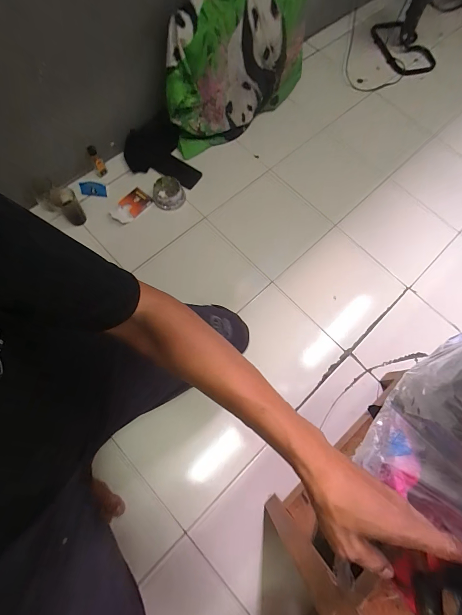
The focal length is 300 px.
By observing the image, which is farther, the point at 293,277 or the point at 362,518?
the point at 293,277

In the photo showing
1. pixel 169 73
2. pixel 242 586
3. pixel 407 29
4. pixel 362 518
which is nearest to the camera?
pixel 362 518

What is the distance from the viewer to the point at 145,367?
0.444 m

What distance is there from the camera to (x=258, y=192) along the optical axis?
95.2 cm

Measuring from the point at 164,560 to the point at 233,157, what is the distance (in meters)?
1.148

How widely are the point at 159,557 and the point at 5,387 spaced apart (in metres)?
0.546

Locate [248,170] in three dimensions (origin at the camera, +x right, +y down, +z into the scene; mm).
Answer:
(59, -478, 1032)

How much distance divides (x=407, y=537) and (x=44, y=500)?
0.453m

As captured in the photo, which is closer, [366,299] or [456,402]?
[456,402]

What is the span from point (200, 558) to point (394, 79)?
165.8 centimetres

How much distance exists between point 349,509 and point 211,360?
0.587 ft

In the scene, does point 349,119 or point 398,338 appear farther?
point 349,119

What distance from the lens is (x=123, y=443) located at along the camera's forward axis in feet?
2.354

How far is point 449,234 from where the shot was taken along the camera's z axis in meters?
0.950

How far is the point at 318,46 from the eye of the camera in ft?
4.040

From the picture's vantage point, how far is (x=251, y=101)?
3.391ft

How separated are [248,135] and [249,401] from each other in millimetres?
1007

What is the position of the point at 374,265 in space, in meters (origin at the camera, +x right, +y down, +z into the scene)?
(0.435, -0.129, 0.901)

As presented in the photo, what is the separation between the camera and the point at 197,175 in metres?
0.990

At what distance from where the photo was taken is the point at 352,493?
0.266m

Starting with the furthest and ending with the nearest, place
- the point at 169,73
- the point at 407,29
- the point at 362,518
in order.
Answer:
the point at 407,29, the point at 169,73, the point at 362,518

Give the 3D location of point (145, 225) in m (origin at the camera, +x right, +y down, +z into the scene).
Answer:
(-0.263, -0.252, 0.910)

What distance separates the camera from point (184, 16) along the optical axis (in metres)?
0.760
